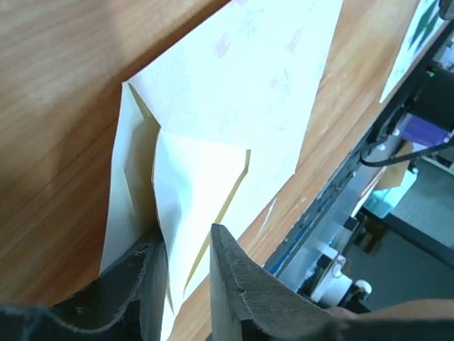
**Does the ray from the fingers go within 3 cm of the pale envelope? (yes/no)**
No

**How far in the gripper's pointing direction does the pale envelope lie beyond the fingertips (centimeters)?**
~2.5 cm

